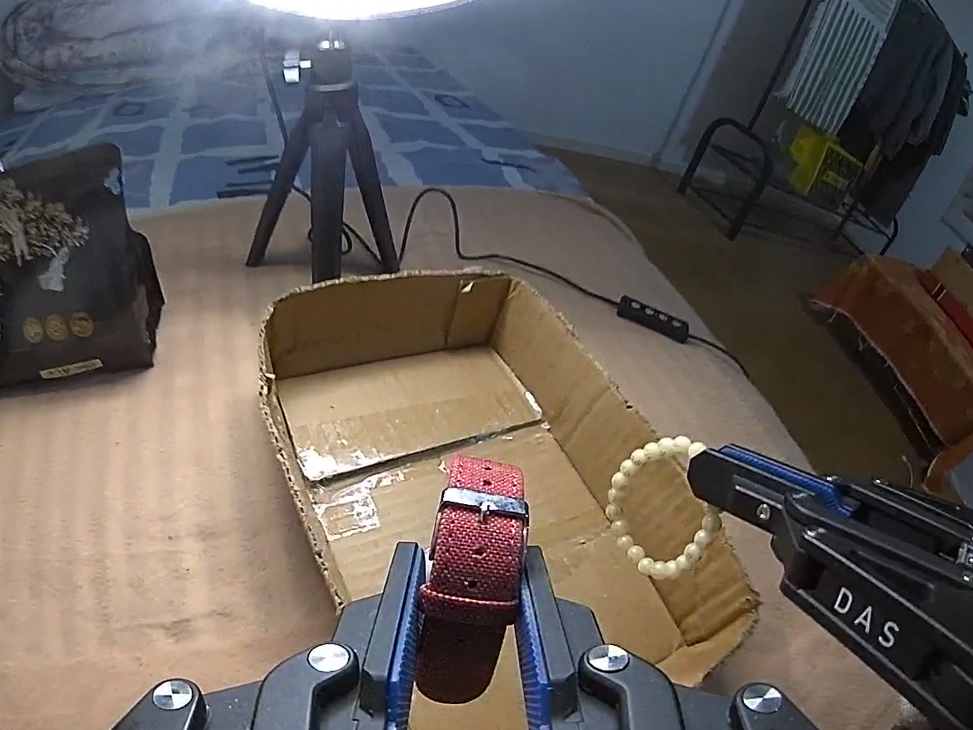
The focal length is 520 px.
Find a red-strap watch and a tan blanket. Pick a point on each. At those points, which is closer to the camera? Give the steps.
Red-strap watch: at (478, 549), depth ≈ 10.1 cm
Tan blanket: at (112, 530), depth ≈ 21.7 cm
Depths: 10.1 < 21.7
Answer: red-strap watch
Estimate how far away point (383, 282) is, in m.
0.29
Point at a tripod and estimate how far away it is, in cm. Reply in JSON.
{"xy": [330, 132], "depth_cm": 25.3}
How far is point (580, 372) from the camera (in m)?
0.29
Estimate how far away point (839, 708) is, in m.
0.24
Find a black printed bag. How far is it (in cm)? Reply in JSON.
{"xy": [62, 274], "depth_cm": 21.7}
